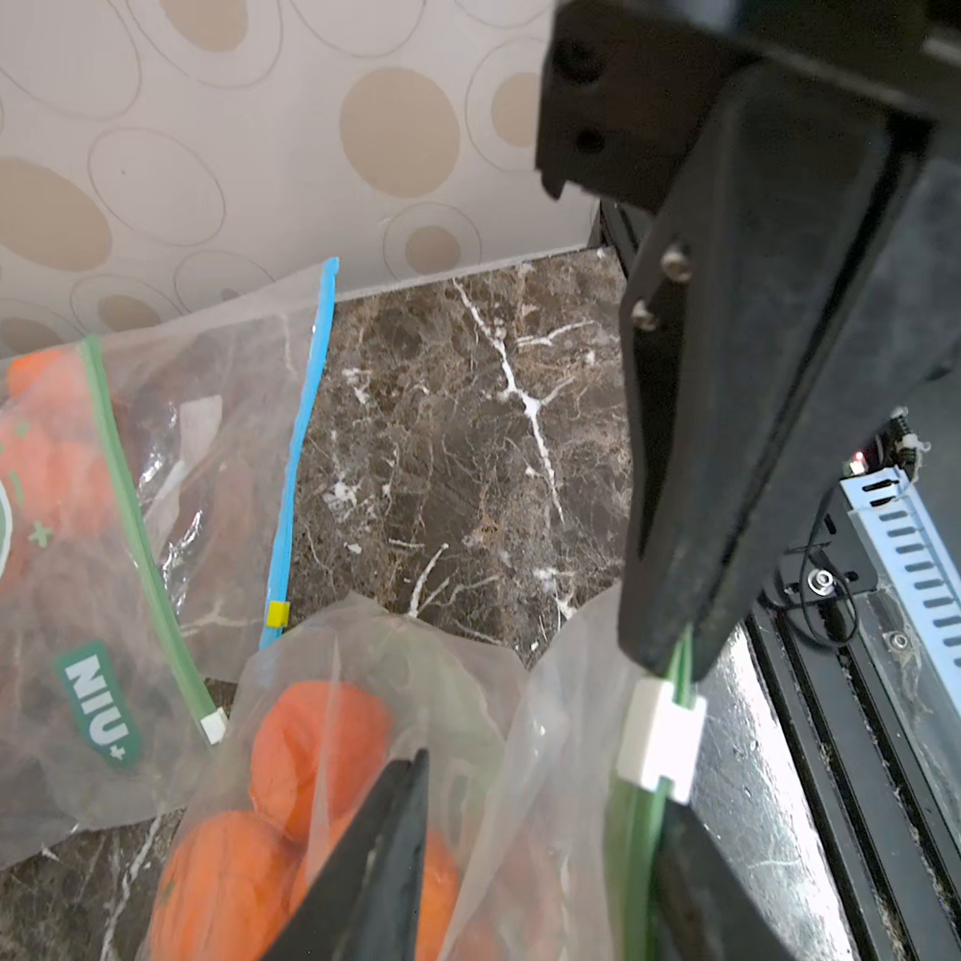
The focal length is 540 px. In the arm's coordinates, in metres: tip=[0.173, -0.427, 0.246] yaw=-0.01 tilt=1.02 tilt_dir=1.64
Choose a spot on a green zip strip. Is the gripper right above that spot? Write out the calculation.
Green zip strip: at (186, 672)
Going straight down, the gripper lands at: (582, 814)
Error right in the image ≈ -0.206 m
Error up in the image ≈ 0.062 m
Image right, in the arm's axes = (cos(yaw), sin(yaw)) = (cos(-0.01), sin(-0.01)) = (1.000, -0.010)
Image up, in the arm's axes = (-sin(yaw), cos(yaw)) = (0.010, 1.000)
Move = error right × image right + error up × image up = -0.206 × (1.000, -0.010) + 0.062 × (0.010, 1.000) = (-0.205, 0.064) m
Target = tip + move = (0.173, -0.427) + (-0.205, 0.064) = (-0.032, -0.363) m
Length of the move = √((-0.205)² + 0.064²) = 0.215 m
Lined up (within 0.02 m)? 0.215 ≥ 0.02, so no
